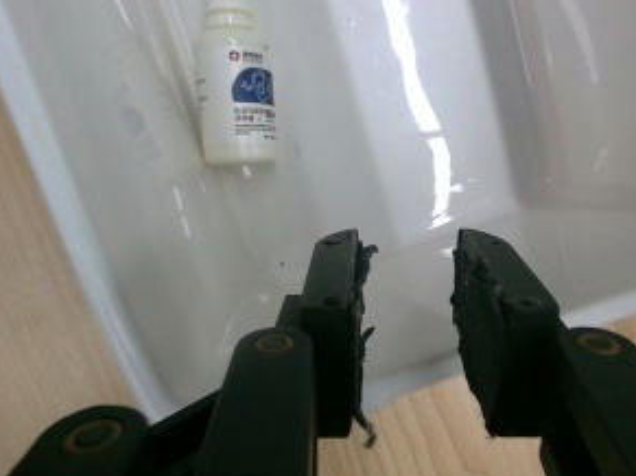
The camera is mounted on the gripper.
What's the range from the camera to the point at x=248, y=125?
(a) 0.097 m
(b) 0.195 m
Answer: (b)
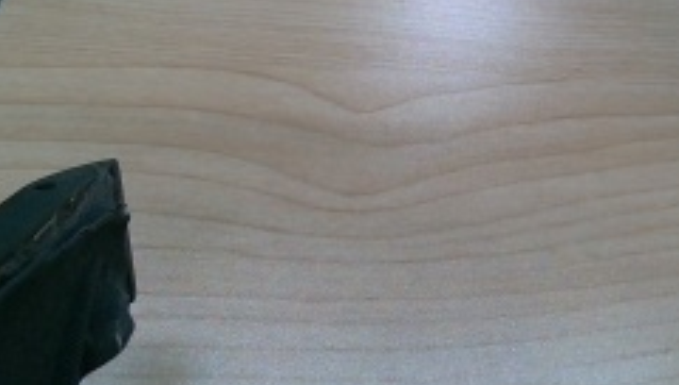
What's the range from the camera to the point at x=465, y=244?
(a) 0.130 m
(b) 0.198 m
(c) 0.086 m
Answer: (a)
